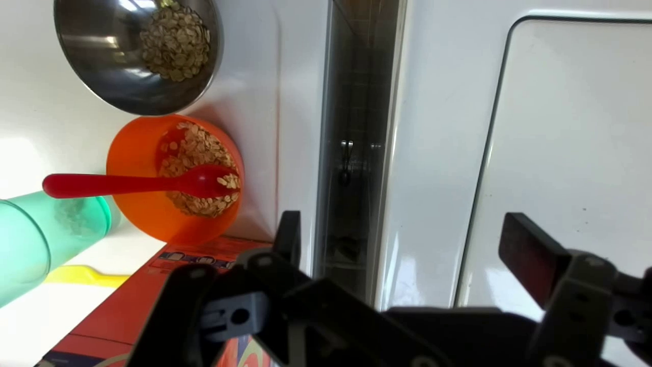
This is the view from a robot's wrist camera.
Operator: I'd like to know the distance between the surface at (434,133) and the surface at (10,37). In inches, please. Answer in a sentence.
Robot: A straight line from the surface at (434,133) to the surface at (10,37) would be 15 in long.
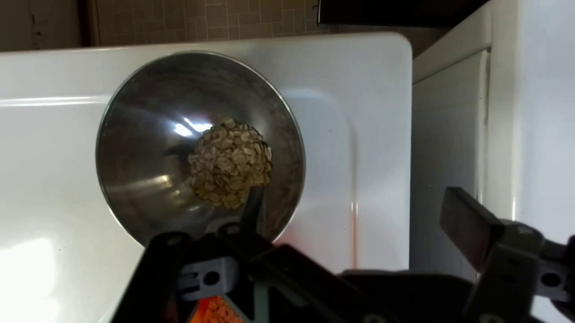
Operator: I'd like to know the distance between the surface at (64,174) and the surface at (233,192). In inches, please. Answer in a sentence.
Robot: A straight line from the surface at (64,174) to the surface at (233,192) would be 6 in long.
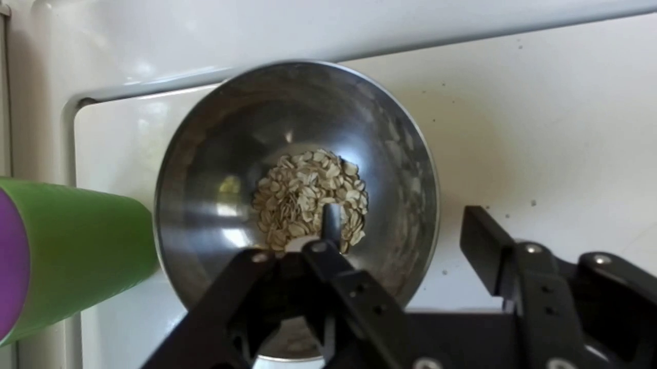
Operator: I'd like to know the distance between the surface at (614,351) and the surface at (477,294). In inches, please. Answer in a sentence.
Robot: A straight line from the surface at (614,351) to the surface at (477,294) would be 3 in long.
